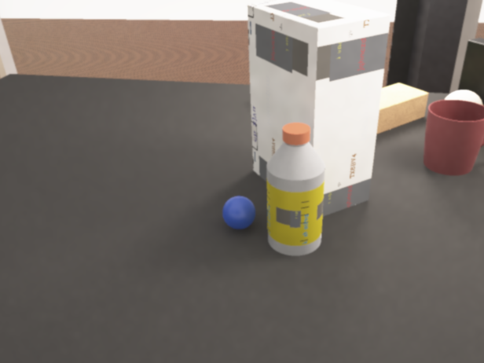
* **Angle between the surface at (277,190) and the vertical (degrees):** 0 degrees
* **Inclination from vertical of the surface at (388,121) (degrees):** 0 degrees
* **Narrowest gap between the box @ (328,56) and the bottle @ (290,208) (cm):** 0.9 cm
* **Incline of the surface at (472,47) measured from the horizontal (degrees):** 90 degrees
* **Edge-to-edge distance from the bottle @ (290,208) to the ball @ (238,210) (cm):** 2.1 cm
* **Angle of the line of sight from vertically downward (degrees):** 59 degrees
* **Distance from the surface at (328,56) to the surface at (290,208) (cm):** 17.2 cm
